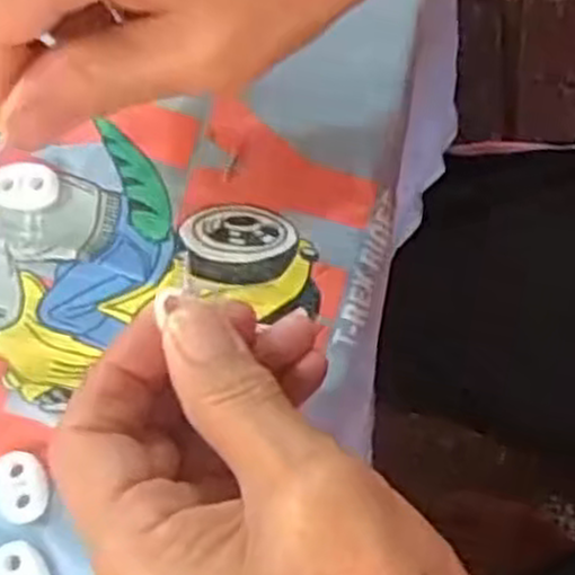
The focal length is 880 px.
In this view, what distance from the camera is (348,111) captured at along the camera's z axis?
0.311 meters

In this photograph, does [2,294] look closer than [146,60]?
No

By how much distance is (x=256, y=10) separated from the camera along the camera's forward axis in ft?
0.789

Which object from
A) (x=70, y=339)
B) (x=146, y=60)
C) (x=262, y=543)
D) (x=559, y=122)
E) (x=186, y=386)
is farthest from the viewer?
(x=559, y=122)

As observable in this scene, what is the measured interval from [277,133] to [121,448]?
0.450 ft

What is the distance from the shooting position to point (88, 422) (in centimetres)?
21.7

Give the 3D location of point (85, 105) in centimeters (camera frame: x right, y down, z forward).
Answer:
(-5.6, -5.0, 25.9)

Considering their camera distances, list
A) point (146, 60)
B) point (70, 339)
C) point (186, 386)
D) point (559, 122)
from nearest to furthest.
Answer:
point (186, 386) → point (146, 60) → point (70, 339) → point (559, 122)

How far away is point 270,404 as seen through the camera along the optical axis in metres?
0.211

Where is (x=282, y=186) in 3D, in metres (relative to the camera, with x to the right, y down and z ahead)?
(-0.001, -0.034, 0.305)

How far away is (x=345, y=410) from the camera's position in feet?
0.951

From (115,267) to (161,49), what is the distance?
83 millimetres

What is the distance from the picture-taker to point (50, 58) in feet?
0.830

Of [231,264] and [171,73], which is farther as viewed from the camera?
[231,264]

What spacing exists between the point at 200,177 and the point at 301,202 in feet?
0.118

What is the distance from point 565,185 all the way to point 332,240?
0.189 metres

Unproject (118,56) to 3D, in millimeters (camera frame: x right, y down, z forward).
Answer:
(-44, -61, 250)

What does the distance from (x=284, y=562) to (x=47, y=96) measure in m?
0.146

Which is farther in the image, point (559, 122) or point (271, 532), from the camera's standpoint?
point (559, 122)

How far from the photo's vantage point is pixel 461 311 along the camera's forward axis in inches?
16.39

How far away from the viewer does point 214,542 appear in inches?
7.55

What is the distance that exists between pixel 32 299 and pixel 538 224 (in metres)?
0.241

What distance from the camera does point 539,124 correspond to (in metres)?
0.866
